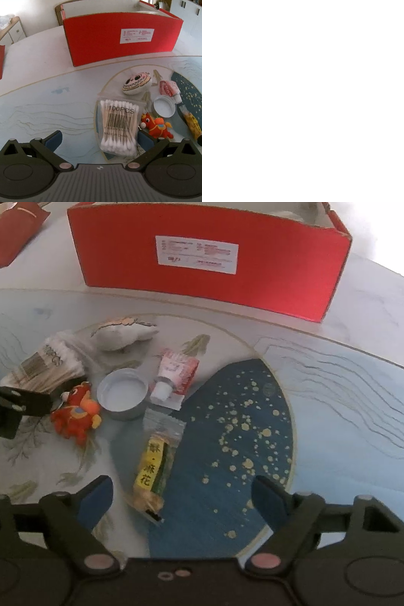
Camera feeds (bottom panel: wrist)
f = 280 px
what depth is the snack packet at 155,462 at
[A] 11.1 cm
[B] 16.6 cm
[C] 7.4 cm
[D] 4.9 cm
[B]

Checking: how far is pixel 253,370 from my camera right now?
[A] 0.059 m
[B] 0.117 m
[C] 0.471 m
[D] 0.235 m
[D]

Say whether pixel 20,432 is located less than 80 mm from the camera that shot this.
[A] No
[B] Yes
[A]

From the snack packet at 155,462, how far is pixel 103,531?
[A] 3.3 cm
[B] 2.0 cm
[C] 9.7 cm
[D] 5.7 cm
[D]

